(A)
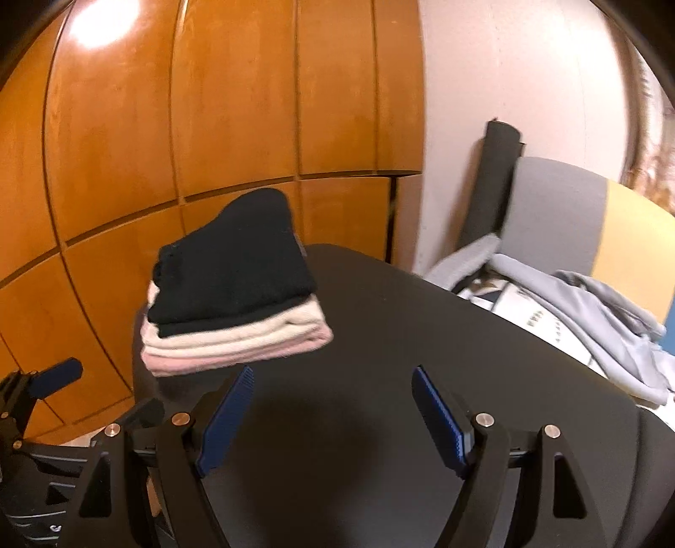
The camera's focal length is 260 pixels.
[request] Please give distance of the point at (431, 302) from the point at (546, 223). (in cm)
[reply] 63.7 cm.
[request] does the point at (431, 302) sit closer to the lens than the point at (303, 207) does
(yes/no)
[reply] Yes.
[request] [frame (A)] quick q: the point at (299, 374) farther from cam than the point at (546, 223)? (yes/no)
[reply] No.
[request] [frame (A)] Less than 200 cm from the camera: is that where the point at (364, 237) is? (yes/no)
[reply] Yes.
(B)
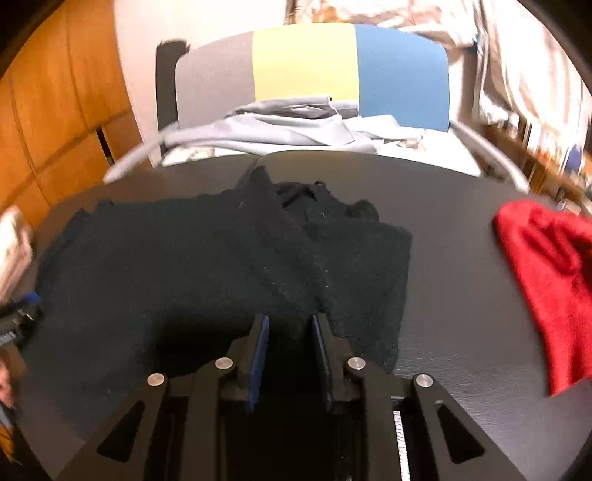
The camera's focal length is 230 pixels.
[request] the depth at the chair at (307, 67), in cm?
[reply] 62.0 cm.
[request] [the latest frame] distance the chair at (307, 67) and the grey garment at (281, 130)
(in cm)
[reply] 32.6 cm.
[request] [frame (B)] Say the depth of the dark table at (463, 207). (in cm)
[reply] 24.5 cm.
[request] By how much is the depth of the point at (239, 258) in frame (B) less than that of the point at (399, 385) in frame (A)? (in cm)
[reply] 14.3 cm.
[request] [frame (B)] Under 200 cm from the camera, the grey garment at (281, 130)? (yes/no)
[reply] Yes.
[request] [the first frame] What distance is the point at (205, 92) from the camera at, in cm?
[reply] 46.0 cm.
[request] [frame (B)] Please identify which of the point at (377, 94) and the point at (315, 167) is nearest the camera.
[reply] The point at (315, 167).
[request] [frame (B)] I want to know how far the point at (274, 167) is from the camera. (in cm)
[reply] 33.8 cm.
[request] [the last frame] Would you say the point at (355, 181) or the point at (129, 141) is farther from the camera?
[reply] The point at (129, 141).
